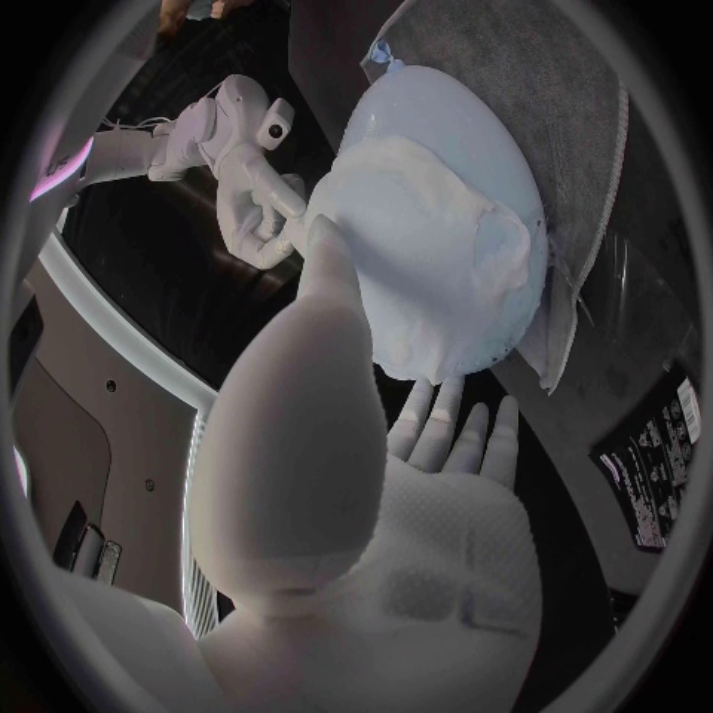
depth reading for pixel [187, 437] (m):
1.12
straight-line distance pixel [180, 388] to pixel [187, 437] (m):
0.32
camera range to pixel [180, 388] (m):
1.21
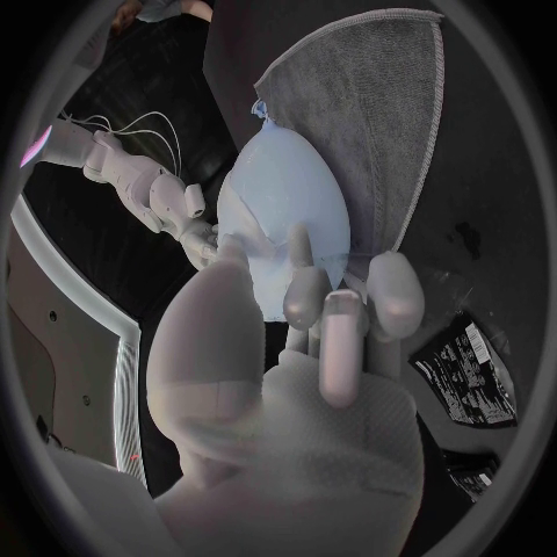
depth reading for pixel [373, 161] (m):
0.11
straight-line distance pixel [368, 201] to pixel [373, 161] (m):
0.05
camera range to pixel [344, 110] (m):
0.11
